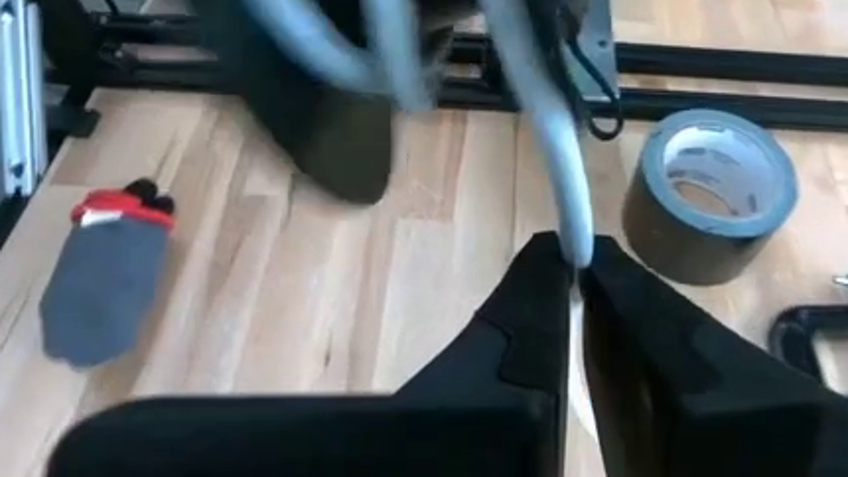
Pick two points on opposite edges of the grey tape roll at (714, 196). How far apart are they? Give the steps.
Actual size ≈ 9.9 cm
Opposite edges: (635, 175), (783, 224)
Size in pixels = √((783 − 635)² + (224 − 175)²) = 156 px
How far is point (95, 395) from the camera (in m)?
0.390
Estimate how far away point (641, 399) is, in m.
0.068
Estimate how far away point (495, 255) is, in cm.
46.5
